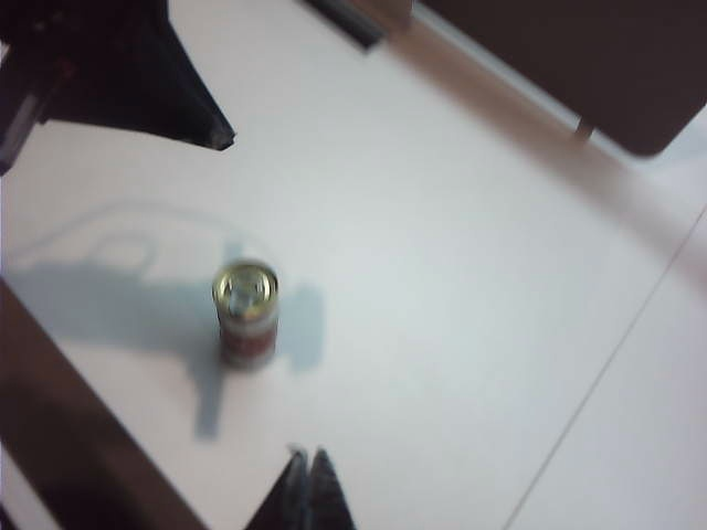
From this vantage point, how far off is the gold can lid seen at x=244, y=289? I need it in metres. 0.404 metres
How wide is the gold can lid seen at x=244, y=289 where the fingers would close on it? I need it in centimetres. 5.0 centimetres
